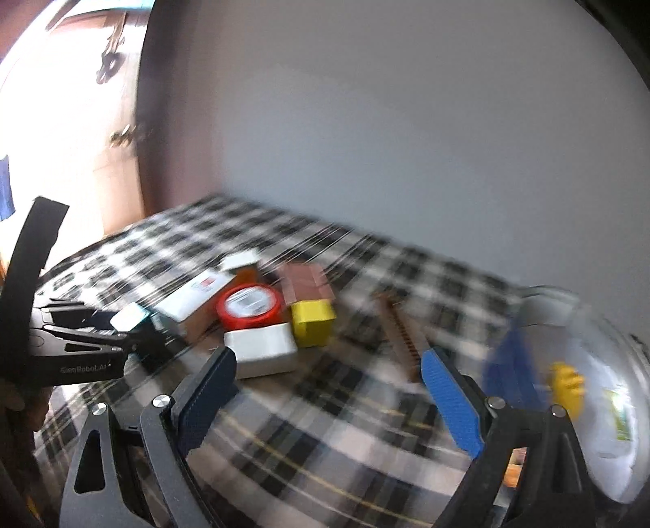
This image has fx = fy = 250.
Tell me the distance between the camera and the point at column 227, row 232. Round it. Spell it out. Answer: thirty-nine centimetres
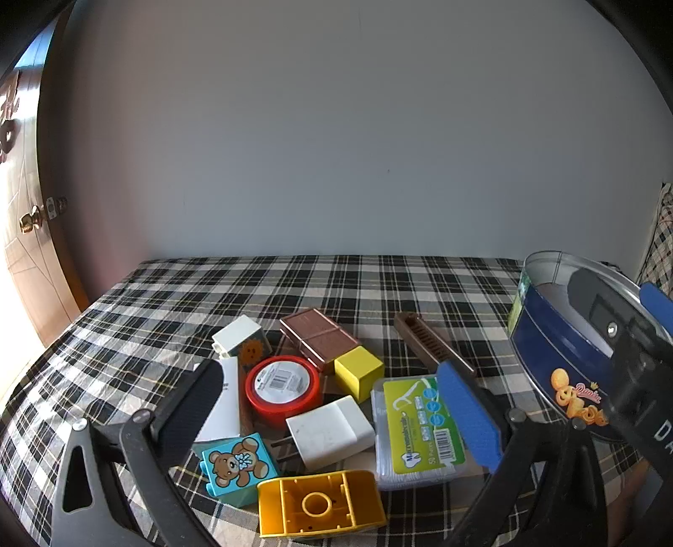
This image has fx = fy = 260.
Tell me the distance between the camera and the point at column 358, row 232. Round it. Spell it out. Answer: forty centimetres
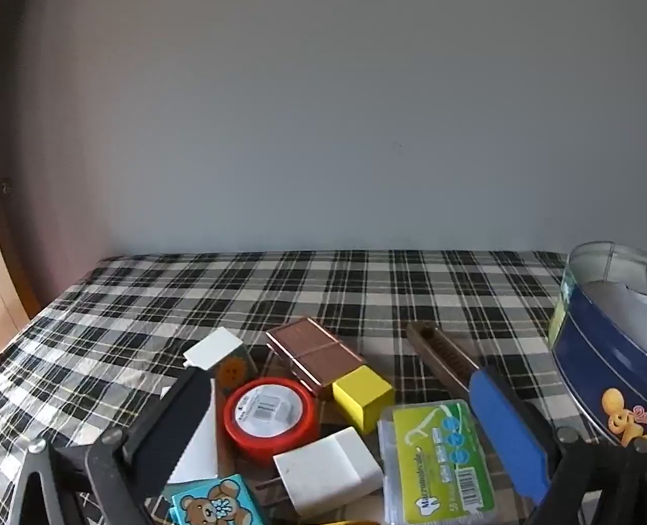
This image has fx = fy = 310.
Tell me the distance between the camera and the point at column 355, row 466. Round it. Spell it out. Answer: thirteen centimetres
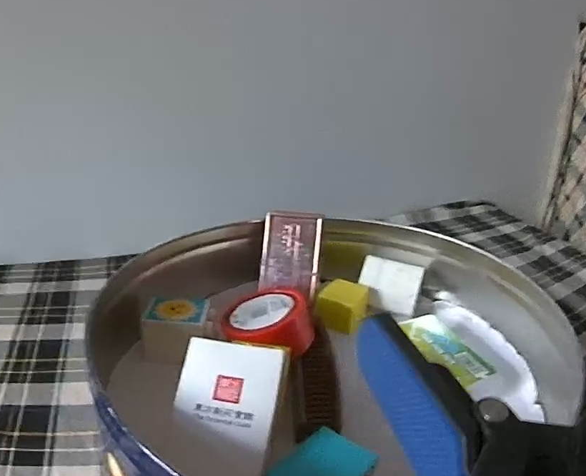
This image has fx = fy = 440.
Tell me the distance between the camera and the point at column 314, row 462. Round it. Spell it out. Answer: sixteen centimetres
